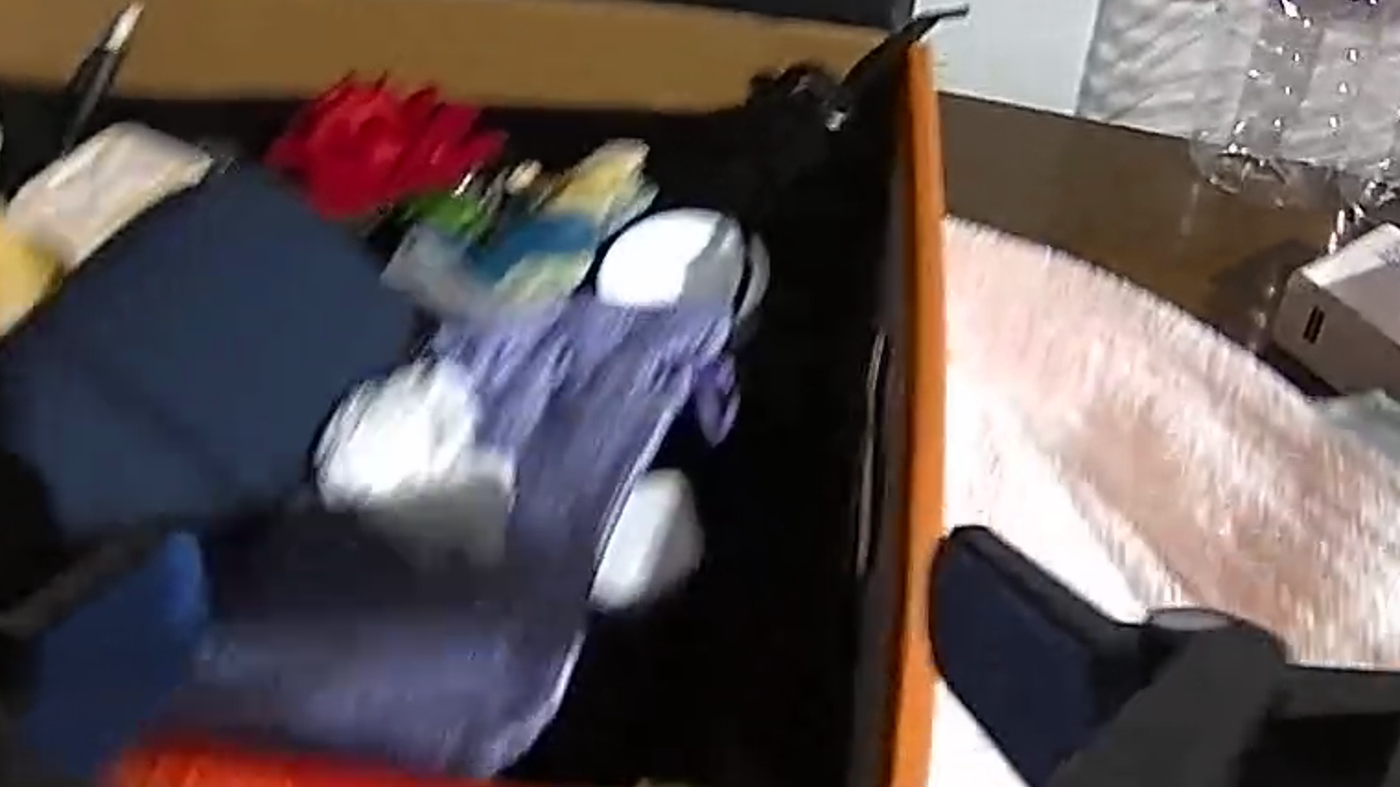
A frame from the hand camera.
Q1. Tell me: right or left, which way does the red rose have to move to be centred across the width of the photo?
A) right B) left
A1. A) right

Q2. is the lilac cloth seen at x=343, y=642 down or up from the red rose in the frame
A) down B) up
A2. A) down

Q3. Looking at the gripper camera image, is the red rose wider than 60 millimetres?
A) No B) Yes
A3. A) No

